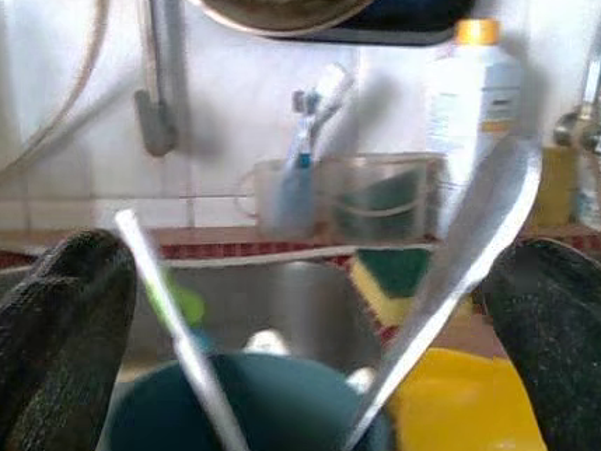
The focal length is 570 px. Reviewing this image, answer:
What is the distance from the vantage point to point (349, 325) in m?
0.51

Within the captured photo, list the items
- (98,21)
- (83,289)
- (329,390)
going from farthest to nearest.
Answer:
1. (98,21)
2. (329,390)
3. (83,289)

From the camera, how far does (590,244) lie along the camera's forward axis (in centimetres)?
62.2

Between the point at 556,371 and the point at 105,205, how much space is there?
0.61 m

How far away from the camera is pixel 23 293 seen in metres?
0.07

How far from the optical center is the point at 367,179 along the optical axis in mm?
541

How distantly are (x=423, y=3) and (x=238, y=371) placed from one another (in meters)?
0.48

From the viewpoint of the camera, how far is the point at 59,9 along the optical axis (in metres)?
0.57

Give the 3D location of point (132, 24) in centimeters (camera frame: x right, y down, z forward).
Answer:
(-17.6, -21.0, 57.8)

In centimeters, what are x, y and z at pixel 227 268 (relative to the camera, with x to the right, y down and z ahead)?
(-7.4, 4.3, 56.7)

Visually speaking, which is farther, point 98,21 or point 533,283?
point 98,21

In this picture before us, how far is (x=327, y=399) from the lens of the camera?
0.19 metres

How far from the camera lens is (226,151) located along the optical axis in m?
0.63

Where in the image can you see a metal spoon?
(453,282)

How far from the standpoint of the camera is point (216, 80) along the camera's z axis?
606 mm

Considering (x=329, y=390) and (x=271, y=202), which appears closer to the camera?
(x=329, y=390)

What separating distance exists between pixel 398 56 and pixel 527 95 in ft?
0.51

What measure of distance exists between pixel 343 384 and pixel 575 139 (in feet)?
1.81
